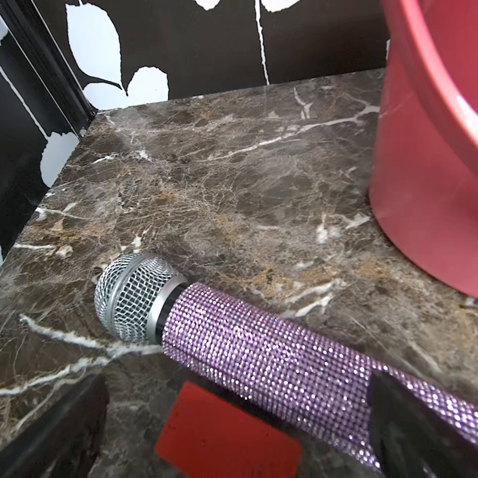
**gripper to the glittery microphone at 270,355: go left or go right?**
right

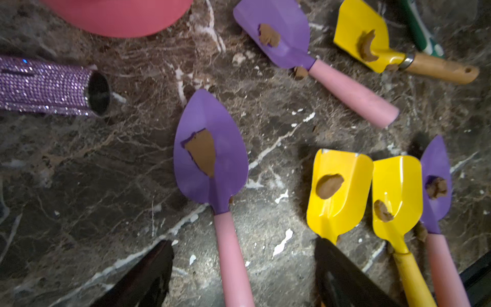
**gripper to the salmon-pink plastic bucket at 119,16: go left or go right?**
left

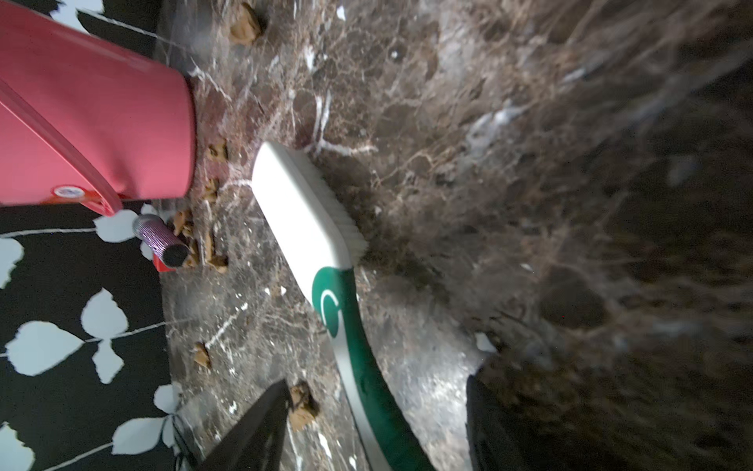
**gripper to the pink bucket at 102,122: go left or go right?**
left

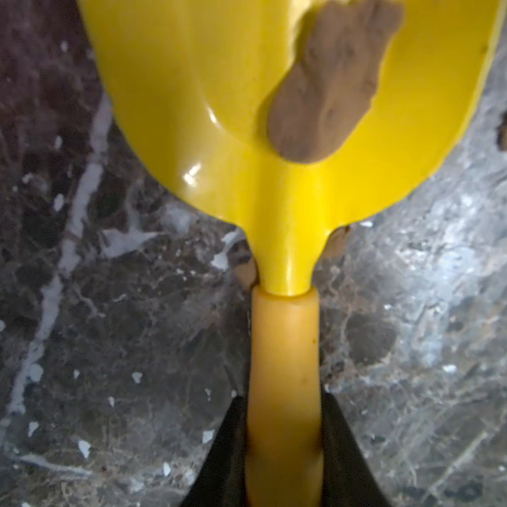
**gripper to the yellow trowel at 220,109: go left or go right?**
left

